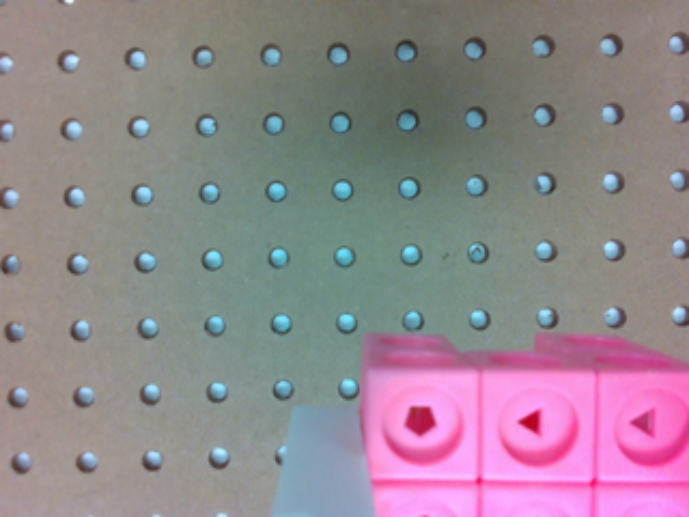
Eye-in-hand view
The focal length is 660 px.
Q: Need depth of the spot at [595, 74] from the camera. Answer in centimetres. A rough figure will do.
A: 24 cm
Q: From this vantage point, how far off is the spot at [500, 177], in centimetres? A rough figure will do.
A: 25 cm
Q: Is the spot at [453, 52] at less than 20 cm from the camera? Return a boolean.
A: false
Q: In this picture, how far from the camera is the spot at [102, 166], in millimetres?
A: 247 mm
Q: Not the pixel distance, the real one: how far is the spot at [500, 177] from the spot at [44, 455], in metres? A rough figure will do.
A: 0.20 m
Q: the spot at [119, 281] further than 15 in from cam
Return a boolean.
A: false
